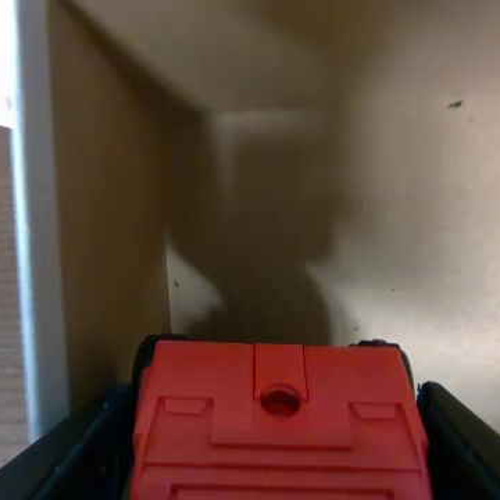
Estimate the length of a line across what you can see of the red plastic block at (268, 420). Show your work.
Physical size ≈ 4.7 cm
Edge pixels: (136, 420), (420, 420)
Size in pixels = 420 − 136 = 284 px
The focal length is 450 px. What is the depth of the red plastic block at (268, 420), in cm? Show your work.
Distance = focal length × physical size ÷ size in pixels = 450 × 4.7 ÷ 284 = 7.4 cm
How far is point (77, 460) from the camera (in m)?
0.070
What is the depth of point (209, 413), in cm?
7.4
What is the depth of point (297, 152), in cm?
17.7
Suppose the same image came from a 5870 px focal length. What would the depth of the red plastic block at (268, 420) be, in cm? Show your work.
Distance = focal length × physical size ÷ size in pixels = 5870 × 4.7 ÷ 284 = 97.1 cm
